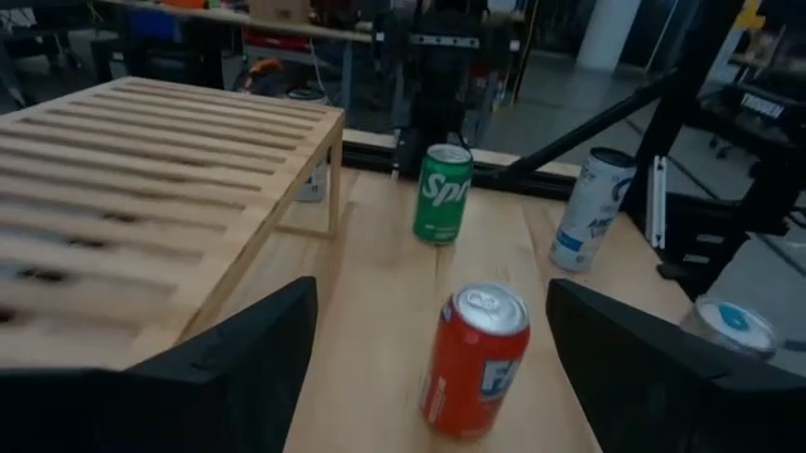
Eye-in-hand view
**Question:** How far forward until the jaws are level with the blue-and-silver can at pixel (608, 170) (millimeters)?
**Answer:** 370 millimeters.

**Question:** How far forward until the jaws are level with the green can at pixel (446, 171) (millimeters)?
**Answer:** 391 millimeters.

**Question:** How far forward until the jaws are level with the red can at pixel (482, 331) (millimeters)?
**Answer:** 130 millimeters.

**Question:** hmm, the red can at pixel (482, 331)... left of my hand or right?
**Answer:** Right.

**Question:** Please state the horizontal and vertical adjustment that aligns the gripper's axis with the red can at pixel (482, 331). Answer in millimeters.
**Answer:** Right by 39 millimeters and down by 96 millimeters.

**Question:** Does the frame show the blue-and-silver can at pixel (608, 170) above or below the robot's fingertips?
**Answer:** Above.

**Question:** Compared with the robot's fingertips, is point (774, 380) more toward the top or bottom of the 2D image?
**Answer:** Bottom.

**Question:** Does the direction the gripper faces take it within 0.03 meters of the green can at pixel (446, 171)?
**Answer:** No.

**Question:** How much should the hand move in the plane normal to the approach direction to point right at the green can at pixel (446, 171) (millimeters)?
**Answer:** Right by 37 millimeters and down by 46 millimeters.

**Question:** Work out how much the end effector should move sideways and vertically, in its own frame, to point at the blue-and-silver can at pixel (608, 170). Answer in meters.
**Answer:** Right by 0.223 meters and down by 0.039 meters.

